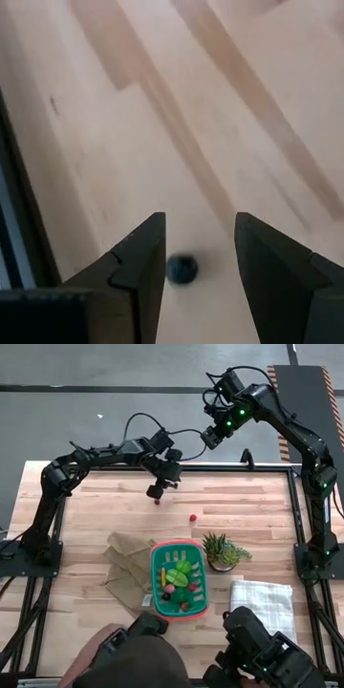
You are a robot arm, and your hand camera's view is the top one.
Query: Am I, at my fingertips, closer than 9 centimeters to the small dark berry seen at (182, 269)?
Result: Yes.
